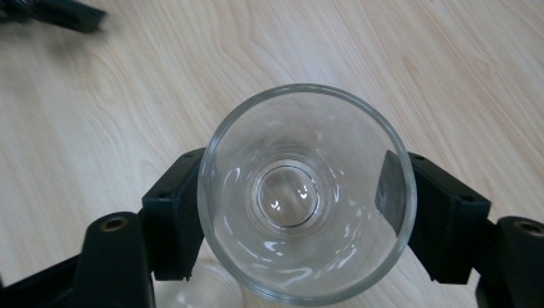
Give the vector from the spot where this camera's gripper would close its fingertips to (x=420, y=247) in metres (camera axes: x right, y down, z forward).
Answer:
(0.034, 0.021, -0.032)

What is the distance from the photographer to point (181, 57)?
21.9 centimetres

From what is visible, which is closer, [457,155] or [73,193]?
[73,193]

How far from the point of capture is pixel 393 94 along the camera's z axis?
226mm

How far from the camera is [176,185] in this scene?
2.91 inches

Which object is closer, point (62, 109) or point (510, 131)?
point (62, 109)

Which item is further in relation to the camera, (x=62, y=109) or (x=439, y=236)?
(x=62, y=109)

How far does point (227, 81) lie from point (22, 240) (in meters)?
0.180

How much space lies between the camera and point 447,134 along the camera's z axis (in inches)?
8.78

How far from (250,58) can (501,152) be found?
0.215 metres

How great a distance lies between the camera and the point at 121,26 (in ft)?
0.722

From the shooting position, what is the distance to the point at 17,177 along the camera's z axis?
19.5 cm

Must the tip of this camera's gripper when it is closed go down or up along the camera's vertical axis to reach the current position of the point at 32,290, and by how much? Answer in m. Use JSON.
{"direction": "down", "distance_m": 0.023}

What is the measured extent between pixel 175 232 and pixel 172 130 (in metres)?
0.151

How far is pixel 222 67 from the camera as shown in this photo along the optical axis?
22.0cm

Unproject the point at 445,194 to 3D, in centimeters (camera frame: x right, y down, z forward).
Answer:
(4.4, 1.0, 7.0)

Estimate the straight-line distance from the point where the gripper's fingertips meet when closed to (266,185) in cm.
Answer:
8.1

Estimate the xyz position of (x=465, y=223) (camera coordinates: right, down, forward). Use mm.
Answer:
(47, 17, 68)

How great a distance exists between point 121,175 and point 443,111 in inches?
10.03

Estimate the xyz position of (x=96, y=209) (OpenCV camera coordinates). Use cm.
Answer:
(-12.2, 3.9, 19.4)

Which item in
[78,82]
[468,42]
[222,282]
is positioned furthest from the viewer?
[468,42]

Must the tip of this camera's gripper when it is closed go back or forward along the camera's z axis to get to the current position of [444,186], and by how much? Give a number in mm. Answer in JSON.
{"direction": "back", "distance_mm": 40}

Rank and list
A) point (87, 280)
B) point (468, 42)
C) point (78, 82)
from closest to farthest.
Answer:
point (87, 280), point (78, 82), point (468, 42)

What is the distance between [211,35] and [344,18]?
0.113 metres

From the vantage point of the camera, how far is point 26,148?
19.9cm

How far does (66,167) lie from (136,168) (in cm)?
4.9

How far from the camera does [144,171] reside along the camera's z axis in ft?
0.659
